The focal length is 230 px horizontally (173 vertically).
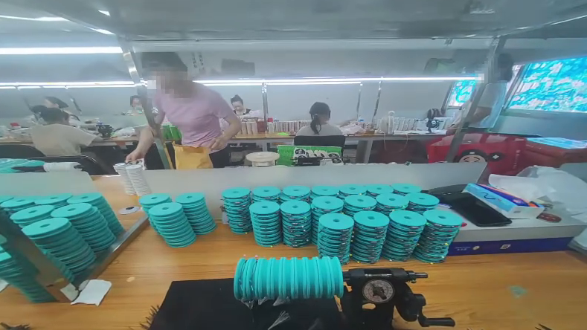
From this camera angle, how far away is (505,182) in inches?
26.58

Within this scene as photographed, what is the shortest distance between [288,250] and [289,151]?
788 millimetres

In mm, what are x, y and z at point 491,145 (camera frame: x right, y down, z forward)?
(926, -112, 1152)

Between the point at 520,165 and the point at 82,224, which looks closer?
the point at 82,224

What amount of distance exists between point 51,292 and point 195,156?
0.671m

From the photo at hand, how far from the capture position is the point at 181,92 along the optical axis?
1.196 metres

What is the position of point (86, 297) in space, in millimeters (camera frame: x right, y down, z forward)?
(-449, 380, 441)

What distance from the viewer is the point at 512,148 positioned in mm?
1128

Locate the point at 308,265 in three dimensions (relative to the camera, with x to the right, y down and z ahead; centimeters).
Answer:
(3.1, 28.1, 45.9)

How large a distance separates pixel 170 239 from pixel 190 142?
0.947 m

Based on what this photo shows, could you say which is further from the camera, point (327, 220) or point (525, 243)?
point (525, 243)

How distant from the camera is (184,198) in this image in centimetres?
66.4

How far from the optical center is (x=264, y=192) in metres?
0.673

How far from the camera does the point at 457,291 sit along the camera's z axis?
1.585 feet

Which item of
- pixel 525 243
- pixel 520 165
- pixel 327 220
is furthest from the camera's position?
pixel 520 165

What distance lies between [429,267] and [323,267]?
0.984 ft

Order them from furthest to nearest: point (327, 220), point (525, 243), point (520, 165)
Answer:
point (520, 165), point (525, 243), point (327, 220)

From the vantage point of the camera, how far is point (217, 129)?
4.426 ft

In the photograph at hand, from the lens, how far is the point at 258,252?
607 mm

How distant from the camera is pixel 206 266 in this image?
552 mm

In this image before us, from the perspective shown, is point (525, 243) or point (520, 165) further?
point (520, 165)

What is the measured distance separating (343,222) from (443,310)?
0.305m

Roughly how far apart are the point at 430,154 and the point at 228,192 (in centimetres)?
110.8
